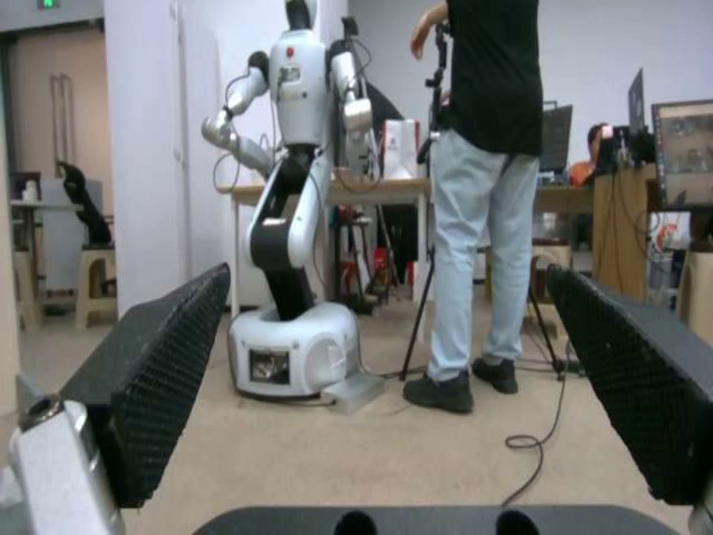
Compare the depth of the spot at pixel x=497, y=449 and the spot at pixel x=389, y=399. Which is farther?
the spot at pixel x=389, y=399
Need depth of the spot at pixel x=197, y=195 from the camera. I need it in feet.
7.0 feet
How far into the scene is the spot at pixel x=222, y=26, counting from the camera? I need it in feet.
7.7 feet
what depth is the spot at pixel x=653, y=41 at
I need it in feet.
13.1 feet
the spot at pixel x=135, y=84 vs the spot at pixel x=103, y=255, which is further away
the spot at pixel x=103, y=255
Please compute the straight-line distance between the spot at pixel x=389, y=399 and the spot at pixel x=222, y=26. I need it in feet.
6.9 feet
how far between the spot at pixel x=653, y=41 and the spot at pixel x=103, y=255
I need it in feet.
17.9 feet
